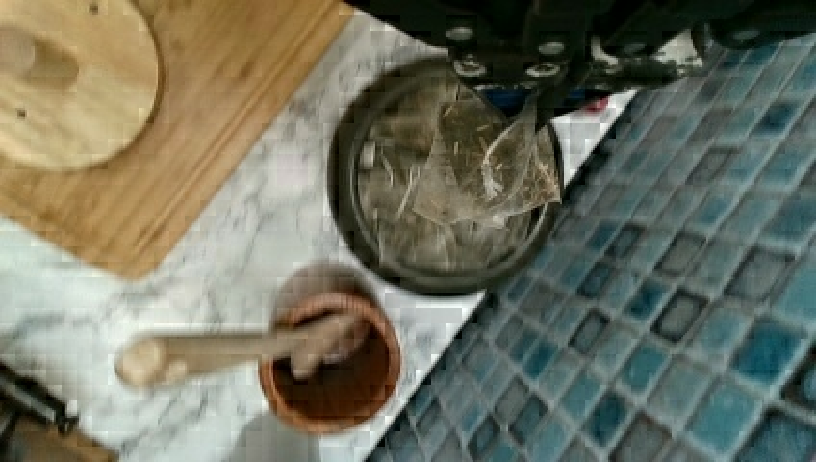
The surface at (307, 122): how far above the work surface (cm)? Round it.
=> Relative to the work surface, the height of the surface at (307, 122) is 0 cm.
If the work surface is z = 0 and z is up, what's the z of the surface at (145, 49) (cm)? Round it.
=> Measured up from the work surface, the surface at (145, 49) is at 4 cm.
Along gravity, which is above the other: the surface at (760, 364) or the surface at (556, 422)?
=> The one that's higher is the surface at (760, 364).
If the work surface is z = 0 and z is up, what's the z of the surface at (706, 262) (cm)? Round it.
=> Measured up from the work surface, the surface at (706, 262) is at 22 cm.
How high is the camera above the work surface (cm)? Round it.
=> The camera is 52 cm above the work surface.
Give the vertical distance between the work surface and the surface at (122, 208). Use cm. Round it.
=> The surface at (122, 208) is 2 cm above the work surface.
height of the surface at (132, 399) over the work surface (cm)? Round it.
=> The surface at (132, 399) is 0 cm above the work surface.
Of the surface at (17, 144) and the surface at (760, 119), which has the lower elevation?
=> Of the surface at (17, 144) and the surface at (760, 119), the surface at (17, 144) is lower.
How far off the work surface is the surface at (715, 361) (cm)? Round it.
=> Measured up from the work surface, the surface at (715, 361) is at 27 cm.
